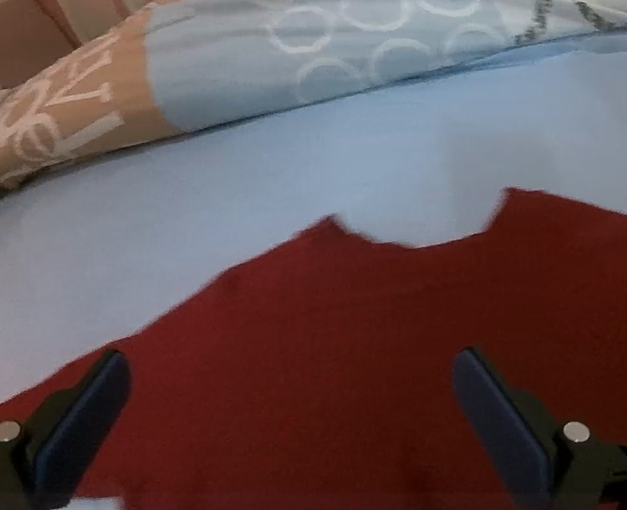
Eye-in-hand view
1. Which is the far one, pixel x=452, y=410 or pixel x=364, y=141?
pixel x=364, y=141
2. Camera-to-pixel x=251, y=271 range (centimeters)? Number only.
31
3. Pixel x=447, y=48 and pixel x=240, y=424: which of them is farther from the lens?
pixel x=447, y=48
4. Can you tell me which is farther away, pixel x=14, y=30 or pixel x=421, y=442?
pixel x=14, y=30
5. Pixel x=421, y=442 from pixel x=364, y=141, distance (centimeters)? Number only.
31
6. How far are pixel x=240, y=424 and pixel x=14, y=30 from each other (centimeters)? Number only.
167
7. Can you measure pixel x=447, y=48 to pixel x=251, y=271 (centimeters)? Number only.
37
